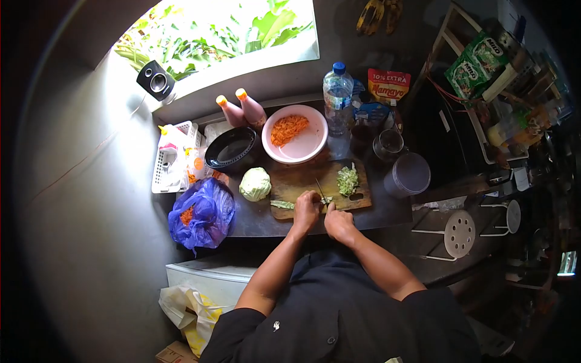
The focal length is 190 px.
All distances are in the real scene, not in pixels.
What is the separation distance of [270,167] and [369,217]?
1.346 feet

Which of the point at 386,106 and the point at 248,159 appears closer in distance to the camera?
the point at 386,106

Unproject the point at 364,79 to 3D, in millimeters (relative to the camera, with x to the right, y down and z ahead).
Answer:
(231, -386, 579)

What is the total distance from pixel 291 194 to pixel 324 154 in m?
0.19

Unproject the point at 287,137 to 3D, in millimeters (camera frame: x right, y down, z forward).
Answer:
(-55, -177, 688)

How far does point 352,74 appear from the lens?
1.877 ft

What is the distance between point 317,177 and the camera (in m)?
0.64

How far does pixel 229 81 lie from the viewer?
0.55 metres

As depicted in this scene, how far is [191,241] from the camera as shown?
535mm

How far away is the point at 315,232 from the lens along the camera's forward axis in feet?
2.39

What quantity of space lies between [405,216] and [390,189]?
124mm

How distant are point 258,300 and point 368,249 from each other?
0.933 ft

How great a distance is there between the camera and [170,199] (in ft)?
2.34

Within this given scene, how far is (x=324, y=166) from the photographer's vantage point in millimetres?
659

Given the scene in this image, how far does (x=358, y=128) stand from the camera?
0.58m

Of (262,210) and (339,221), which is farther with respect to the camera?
(262,210)

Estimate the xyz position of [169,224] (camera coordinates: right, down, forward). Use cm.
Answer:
(-50.2, 15.2, 56.3)

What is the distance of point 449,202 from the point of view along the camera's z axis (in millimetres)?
856

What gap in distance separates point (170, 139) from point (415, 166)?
894 millimetres

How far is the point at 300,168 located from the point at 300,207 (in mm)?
174
